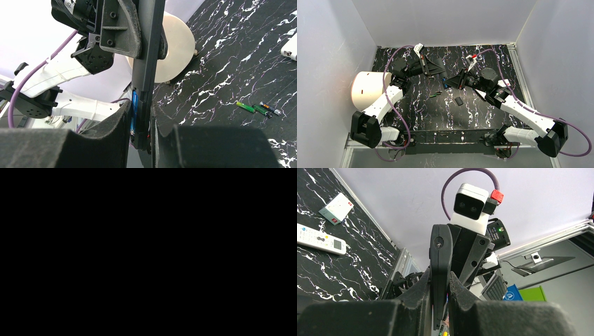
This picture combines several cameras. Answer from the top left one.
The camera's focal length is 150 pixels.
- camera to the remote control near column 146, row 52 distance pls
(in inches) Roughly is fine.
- ~5 in
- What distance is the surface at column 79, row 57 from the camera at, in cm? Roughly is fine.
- ~28 cm
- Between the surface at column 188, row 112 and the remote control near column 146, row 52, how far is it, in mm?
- ~412 mm
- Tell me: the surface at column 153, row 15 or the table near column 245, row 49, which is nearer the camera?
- The surface at column 153, row 15
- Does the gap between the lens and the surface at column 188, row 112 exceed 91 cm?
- No
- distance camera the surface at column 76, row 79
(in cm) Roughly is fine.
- ~74 cm
